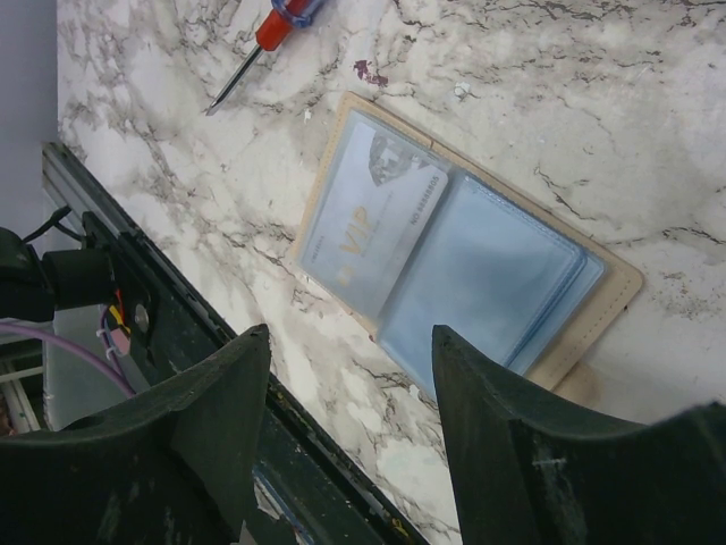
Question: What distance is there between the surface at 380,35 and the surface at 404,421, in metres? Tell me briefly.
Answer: I'd say 0.196 m.

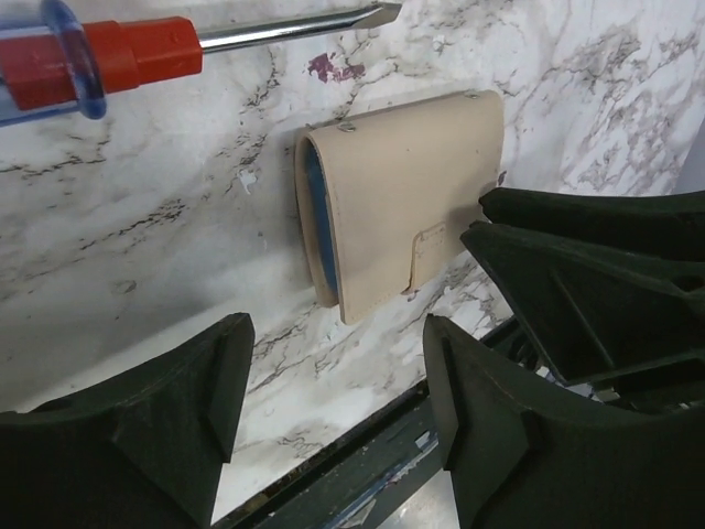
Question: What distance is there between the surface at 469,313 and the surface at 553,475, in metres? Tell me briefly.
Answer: I'd say 0.265 m.

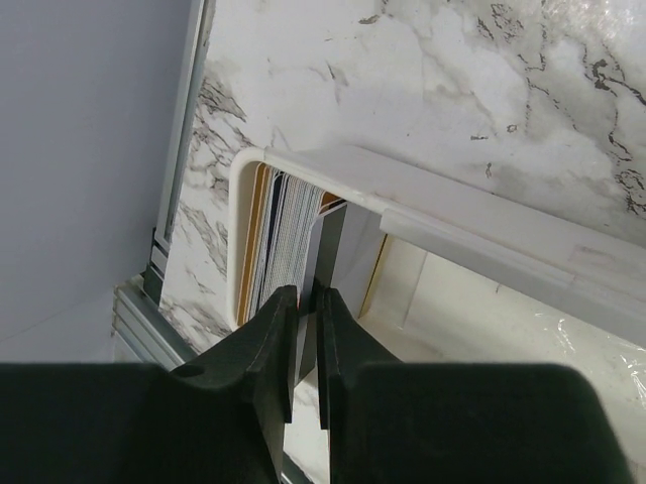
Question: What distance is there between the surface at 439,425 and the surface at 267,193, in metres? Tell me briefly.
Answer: I'd say 0.128 m.

